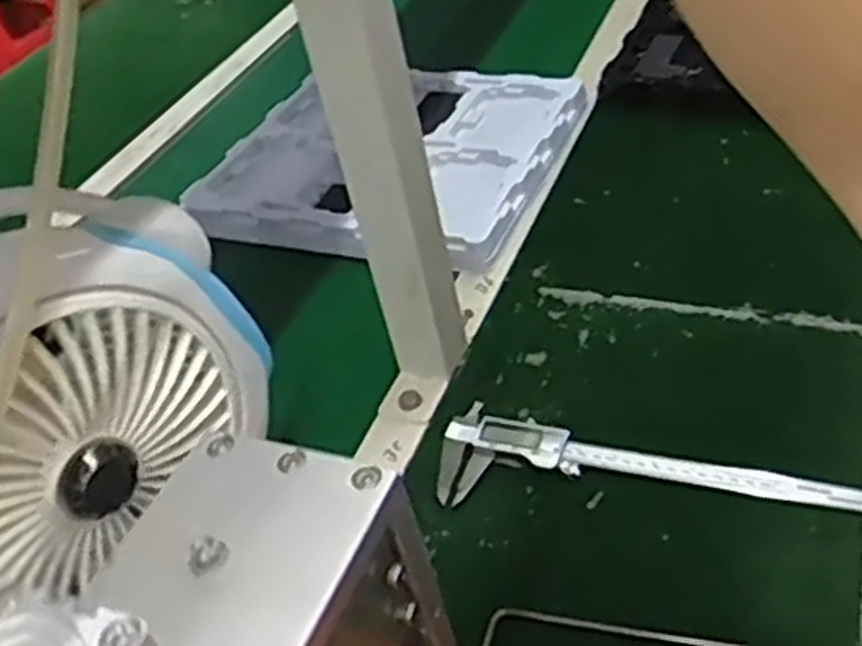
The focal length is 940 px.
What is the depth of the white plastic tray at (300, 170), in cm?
91.7
